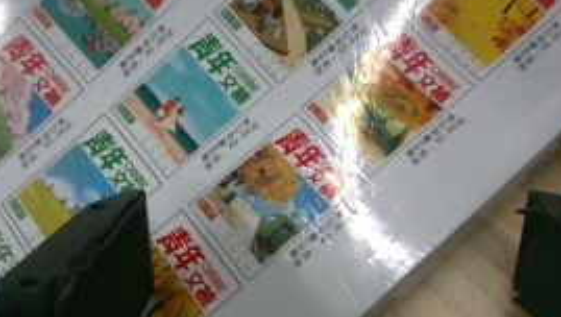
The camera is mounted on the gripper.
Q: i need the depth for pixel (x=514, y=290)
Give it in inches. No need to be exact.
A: ~4 inches.
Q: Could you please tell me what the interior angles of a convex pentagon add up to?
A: The interior angles of a convex pentagon add up to 540 degrees.
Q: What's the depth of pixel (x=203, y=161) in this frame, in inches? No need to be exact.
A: ~5 inches.
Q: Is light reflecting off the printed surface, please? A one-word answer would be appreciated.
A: Yes
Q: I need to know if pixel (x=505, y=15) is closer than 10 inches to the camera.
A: Yes.
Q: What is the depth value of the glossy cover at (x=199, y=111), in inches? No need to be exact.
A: ~5 inches.
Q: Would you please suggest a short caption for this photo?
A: Colorful magazine covers on a glossy page
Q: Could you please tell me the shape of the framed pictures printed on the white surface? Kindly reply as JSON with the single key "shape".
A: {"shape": "rectangular"}
